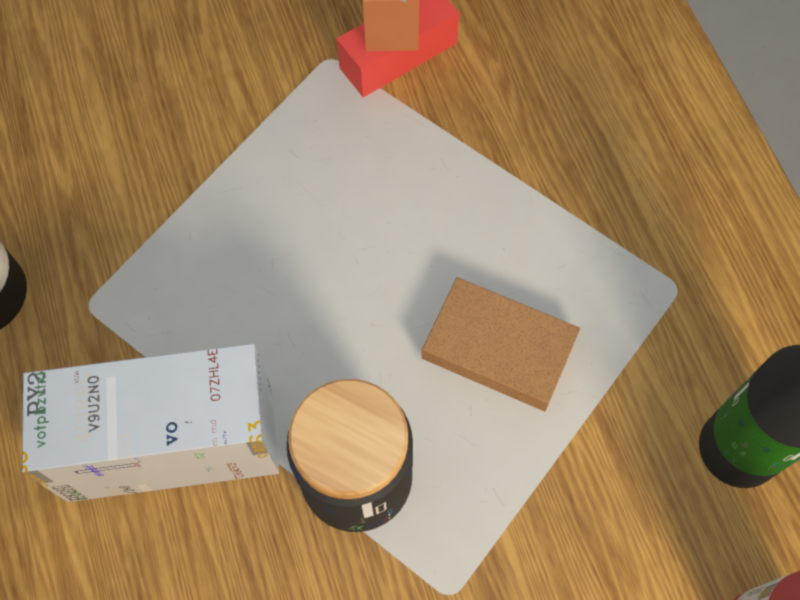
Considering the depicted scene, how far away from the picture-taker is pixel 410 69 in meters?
0.869

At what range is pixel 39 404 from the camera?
0.656 m

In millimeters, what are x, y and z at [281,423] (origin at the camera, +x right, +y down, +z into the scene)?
(-88, 92, 748)

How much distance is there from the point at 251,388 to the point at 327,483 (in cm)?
8.9

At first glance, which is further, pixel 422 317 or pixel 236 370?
pixel 422 317

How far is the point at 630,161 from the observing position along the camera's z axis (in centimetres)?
83.5

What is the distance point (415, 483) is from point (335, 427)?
0.419 feet

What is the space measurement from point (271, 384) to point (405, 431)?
0.169 metres

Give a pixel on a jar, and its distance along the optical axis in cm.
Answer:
(351, 454), 61.9 cm

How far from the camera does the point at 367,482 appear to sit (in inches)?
24.10

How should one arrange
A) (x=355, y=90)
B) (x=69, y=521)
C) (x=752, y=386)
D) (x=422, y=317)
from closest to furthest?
(x=752, y=386) → (x=69, y=521) → (x=422, y=317) → (x=355, y=90)

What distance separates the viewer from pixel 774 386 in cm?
60.0

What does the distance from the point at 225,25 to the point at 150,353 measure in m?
0.313

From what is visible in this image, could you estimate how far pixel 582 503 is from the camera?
72.4 cm

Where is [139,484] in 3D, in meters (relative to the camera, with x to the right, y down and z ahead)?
(-0.184, 0.130, 0.707)

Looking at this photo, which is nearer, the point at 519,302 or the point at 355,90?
the point at 519,302

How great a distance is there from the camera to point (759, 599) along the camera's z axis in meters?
0.625

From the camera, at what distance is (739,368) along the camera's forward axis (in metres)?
0.763
